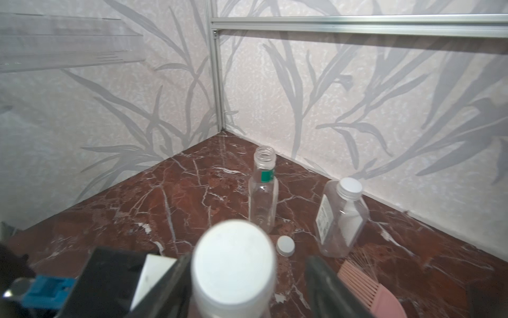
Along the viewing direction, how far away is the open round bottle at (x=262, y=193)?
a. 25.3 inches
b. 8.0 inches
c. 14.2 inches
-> c.
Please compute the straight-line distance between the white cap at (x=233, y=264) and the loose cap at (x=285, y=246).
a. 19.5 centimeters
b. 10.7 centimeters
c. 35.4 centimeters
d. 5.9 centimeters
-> c.
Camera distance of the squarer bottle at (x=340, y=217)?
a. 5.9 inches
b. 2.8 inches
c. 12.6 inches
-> c.
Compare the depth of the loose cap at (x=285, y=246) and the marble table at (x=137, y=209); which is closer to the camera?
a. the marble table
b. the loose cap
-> b.
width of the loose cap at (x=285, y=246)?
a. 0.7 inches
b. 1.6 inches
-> b.
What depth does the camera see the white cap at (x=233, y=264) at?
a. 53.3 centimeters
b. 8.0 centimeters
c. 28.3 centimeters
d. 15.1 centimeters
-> b.
